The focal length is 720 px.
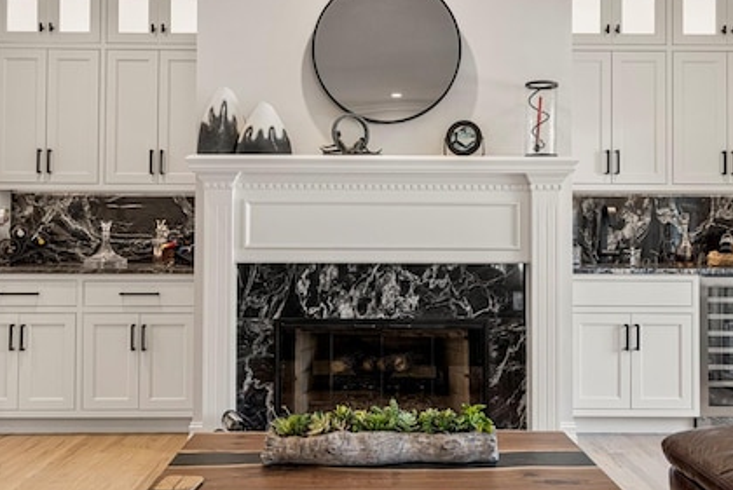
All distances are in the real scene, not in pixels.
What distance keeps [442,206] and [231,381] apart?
146cm

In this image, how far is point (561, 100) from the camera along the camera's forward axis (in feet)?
12.9

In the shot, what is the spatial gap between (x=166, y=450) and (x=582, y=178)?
2.92 metres

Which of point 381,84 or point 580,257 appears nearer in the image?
point 381,84

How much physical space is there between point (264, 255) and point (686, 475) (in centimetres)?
235

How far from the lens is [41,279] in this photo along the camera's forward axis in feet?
14.1

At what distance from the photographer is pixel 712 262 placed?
4577mm

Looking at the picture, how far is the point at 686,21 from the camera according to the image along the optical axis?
14.7 ft

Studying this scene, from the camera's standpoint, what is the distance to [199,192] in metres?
3.97

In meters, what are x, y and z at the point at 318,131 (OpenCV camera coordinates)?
(-0.27, -0.63, 4.02)

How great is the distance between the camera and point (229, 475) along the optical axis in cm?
202

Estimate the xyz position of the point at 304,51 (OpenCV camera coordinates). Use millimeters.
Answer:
(-345, -1083, 4006)

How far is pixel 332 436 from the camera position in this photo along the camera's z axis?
2.10 metres

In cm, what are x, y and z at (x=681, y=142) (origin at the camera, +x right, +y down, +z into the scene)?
(198, -65, 449)

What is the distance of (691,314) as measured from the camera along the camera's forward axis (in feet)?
13.8

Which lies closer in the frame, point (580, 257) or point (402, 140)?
point (402, 140)

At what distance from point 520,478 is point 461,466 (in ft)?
0.62

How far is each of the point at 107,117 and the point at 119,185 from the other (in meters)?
0.43

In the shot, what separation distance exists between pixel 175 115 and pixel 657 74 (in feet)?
9.92

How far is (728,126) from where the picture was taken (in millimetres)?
4480

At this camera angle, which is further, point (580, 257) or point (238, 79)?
point (580, 257)
